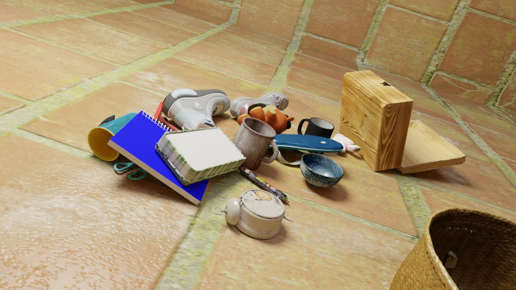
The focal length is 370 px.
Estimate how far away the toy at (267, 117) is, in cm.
110.2
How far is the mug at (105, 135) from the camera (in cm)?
82.3
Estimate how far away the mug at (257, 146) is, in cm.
92.2
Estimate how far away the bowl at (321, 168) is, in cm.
94.7
